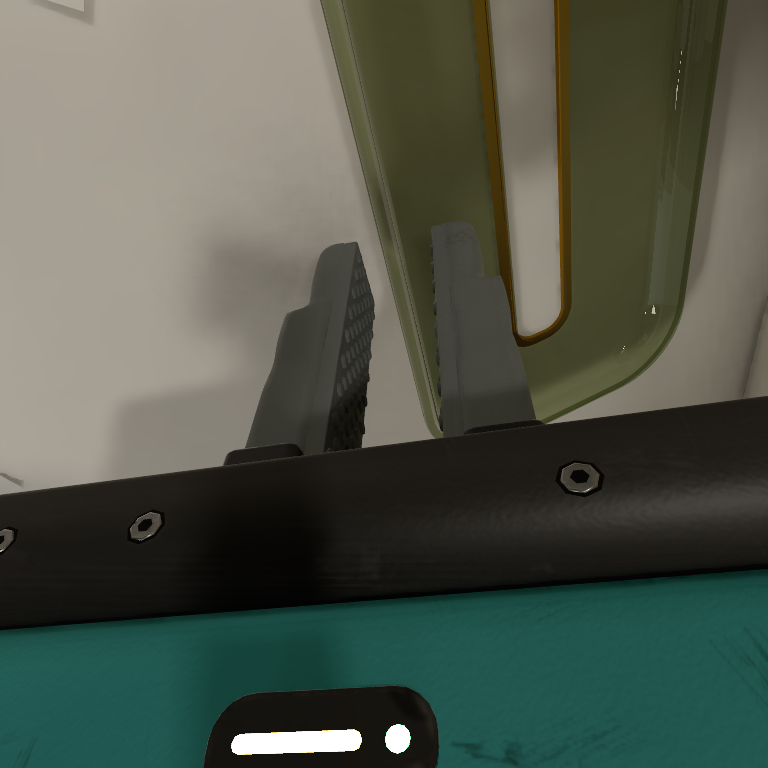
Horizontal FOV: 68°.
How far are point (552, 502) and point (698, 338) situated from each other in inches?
9.22

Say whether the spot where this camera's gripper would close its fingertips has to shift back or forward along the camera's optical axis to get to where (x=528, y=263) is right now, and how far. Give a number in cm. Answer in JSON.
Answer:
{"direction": "forward", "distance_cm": 4.3}

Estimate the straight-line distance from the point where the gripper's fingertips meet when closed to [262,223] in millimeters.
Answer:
39

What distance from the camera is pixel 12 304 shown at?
138 millimetres

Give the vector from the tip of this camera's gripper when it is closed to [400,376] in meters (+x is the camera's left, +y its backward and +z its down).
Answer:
(-0.001, -0.049, 0.028)

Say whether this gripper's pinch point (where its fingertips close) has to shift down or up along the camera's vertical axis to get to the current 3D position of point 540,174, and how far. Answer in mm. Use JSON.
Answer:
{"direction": "up", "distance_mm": 34}

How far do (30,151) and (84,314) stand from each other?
0.040 meters

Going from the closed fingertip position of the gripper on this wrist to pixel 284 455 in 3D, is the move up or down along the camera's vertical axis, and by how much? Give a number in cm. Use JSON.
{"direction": "down", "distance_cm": 4.2}

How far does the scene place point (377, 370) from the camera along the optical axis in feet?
0.633

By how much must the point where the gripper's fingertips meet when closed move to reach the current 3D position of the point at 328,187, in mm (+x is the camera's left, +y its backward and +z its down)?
(20, -3, -22)

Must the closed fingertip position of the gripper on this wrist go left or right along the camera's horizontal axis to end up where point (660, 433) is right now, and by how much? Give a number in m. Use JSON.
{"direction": "right", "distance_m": 0.025}

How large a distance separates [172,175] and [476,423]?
0.100 metres

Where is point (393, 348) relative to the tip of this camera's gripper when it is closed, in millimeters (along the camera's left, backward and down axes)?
(1, -41, 19)

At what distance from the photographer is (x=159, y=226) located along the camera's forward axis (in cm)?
14.1

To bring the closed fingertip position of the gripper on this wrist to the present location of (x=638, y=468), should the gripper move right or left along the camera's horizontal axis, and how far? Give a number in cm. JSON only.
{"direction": "right", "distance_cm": 2.2}

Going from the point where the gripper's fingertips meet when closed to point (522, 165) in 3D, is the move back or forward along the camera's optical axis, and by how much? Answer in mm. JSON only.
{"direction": "forward", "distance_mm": 22}

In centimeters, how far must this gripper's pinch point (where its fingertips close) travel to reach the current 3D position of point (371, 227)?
2.1

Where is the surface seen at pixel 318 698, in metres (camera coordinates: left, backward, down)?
(0.005, -0.047, 0.026)

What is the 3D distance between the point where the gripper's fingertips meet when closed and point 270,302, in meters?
0.041

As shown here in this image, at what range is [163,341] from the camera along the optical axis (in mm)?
158
